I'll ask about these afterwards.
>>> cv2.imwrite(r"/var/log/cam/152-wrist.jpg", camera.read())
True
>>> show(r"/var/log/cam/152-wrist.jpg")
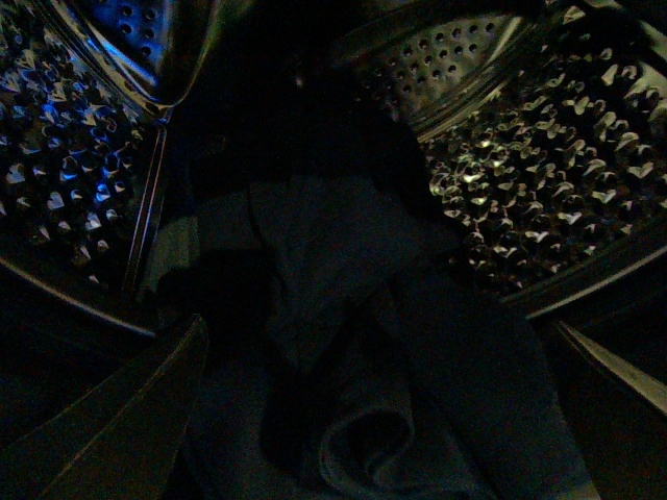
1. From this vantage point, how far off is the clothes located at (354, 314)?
24.8 centimeters
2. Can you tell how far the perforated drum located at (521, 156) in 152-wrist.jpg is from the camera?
42.6 centimeters
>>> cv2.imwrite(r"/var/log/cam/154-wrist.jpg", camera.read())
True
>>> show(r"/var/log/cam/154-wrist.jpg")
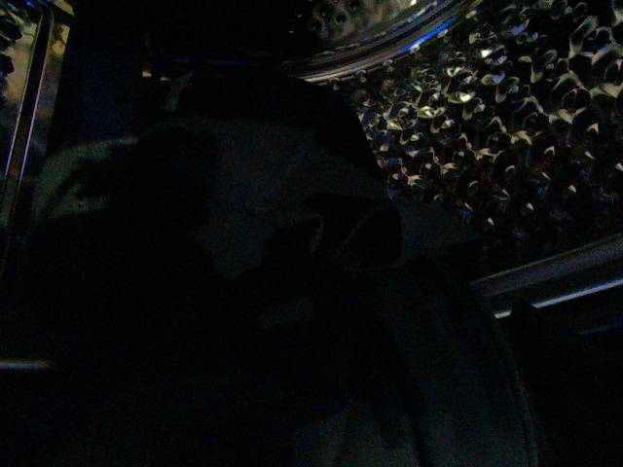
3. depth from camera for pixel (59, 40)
32.2 centimeters
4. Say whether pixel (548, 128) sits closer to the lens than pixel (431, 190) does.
Yes
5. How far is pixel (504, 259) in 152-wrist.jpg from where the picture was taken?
38.0 centimeters
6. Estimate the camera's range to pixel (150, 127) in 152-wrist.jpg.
43.6 centimeters
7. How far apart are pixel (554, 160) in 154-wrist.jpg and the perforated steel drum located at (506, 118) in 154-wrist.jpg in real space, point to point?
6.0 centimeters
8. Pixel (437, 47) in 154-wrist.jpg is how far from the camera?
40.1 centimeters
